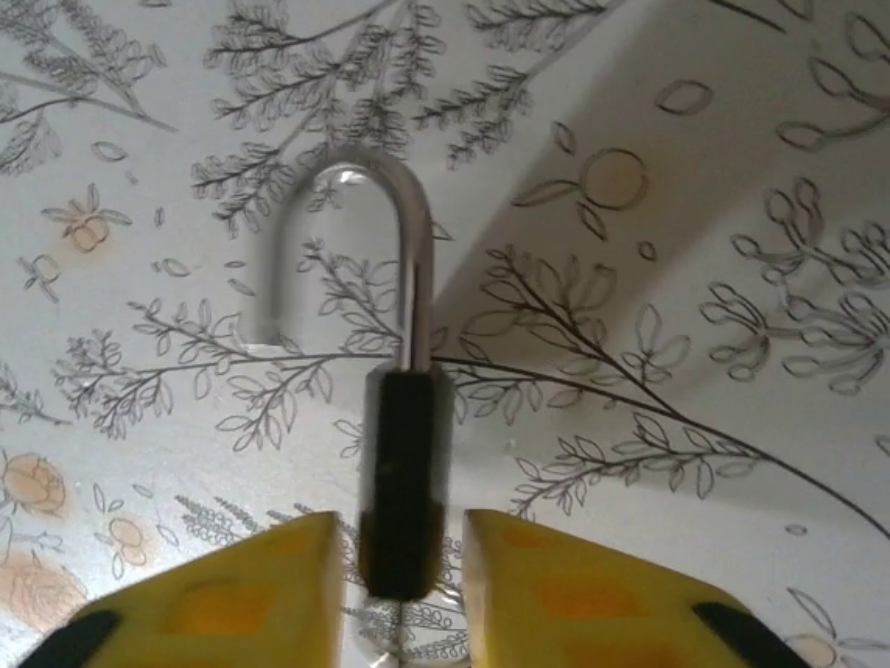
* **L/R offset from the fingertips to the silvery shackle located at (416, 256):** 0.2 cm right.
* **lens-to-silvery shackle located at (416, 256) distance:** 9.1 cm.
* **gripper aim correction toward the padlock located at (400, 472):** 0.1 cm left / 1.4 cm up.
